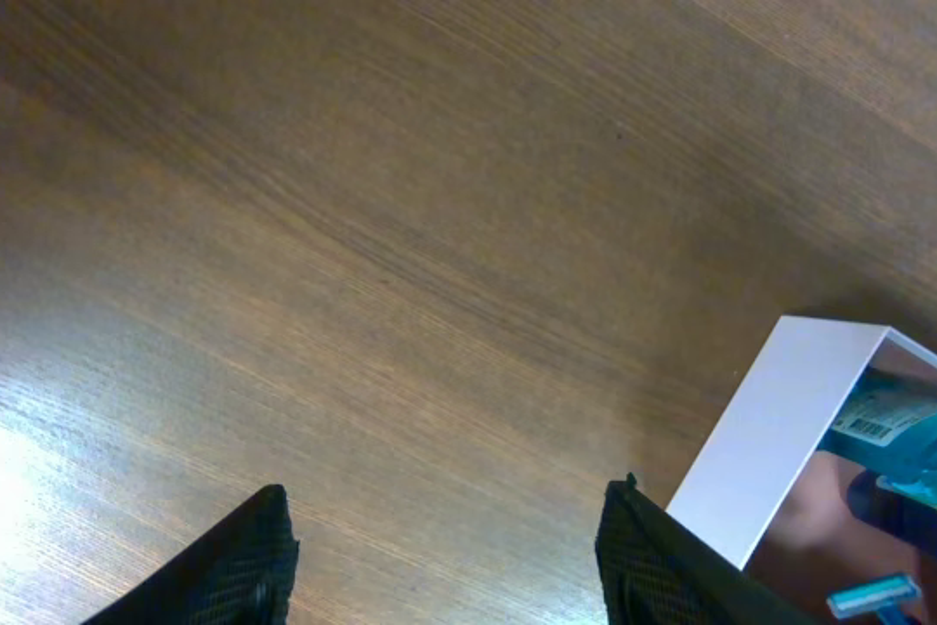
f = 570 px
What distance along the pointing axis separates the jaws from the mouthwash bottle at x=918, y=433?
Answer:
179 mm.
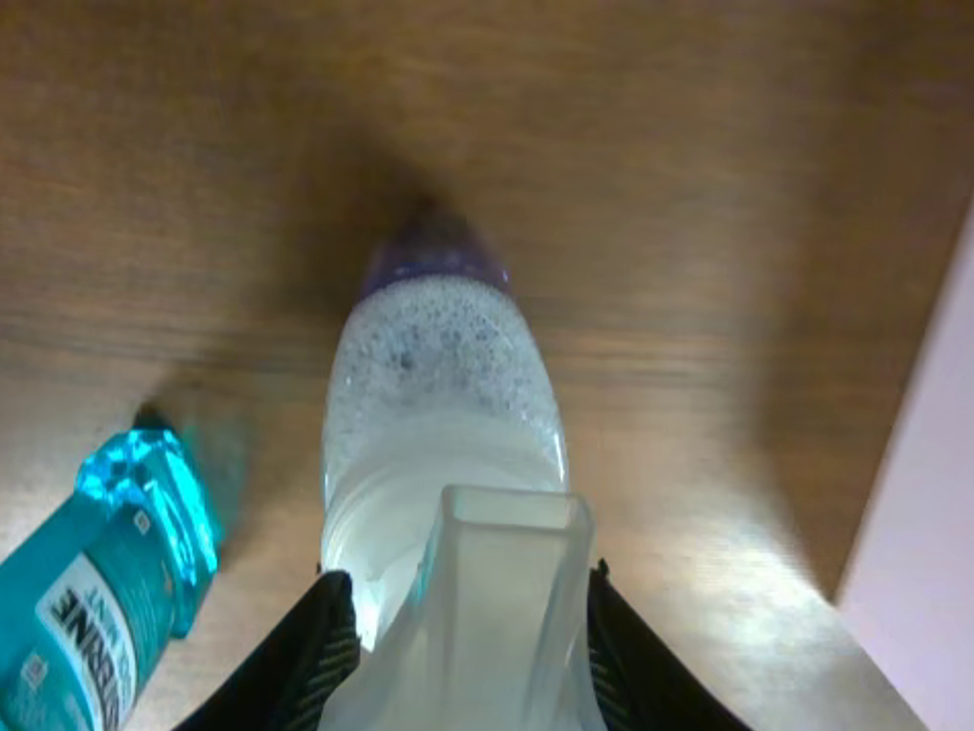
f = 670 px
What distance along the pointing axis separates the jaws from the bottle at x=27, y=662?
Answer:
37 mm.
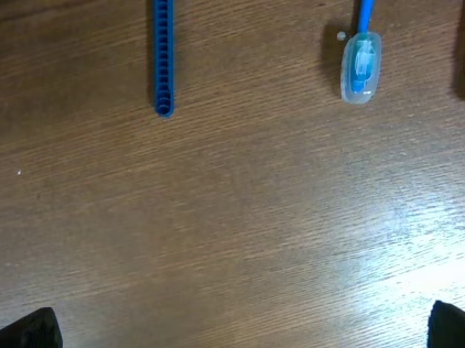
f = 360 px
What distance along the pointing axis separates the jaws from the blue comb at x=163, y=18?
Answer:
160 mm.
